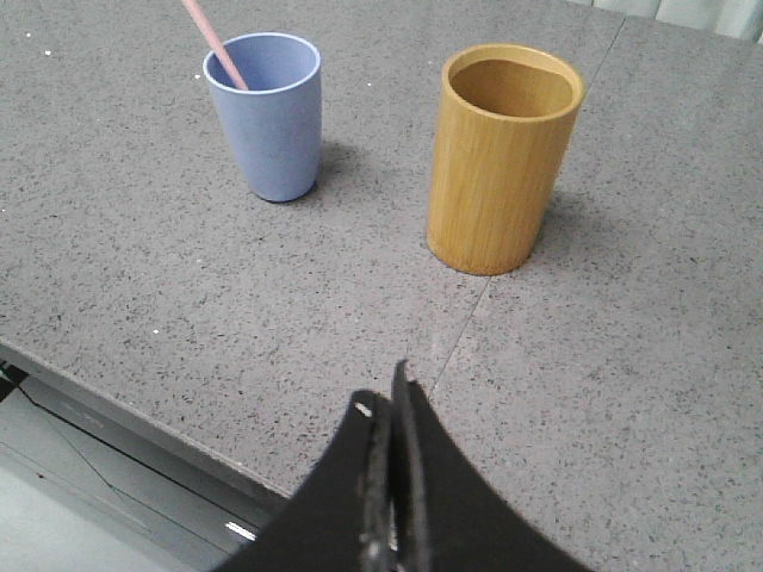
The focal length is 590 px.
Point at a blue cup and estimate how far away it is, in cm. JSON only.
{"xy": [271, 122], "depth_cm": 39.3}
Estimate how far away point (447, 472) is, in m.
0.082
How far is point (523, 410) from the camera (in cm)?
34.7
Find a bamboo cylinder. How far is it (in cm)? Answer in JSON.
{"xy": [509, 98], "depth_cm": 38.4}
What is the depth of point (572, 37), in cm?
63.9
